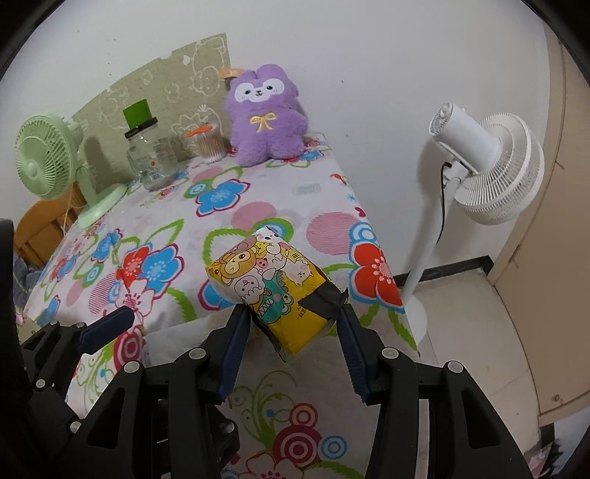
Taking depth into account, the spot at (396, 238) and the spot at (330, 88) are 525 mm apart.
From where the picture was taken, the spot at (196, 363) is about 70 mm away.
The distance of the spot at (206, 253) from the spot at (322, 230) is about 124 mm.
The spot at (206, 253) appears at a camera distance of 230 mm.
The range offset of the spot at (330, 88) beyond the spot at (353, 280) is 220 mm.
